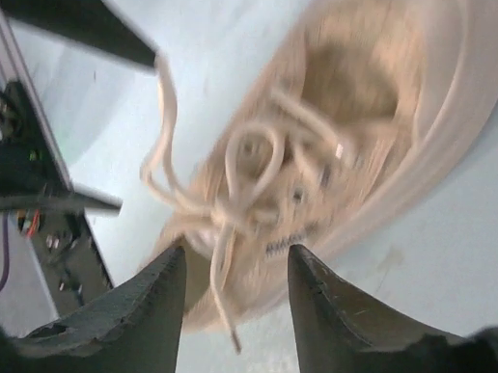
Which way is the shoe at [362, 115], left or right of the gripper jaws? right
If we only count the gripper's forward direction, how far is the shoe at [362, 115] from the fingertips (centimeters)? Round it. 7
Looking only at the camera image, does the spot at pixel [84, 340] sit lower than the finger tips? yes
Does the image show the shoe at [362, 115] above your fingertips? yes
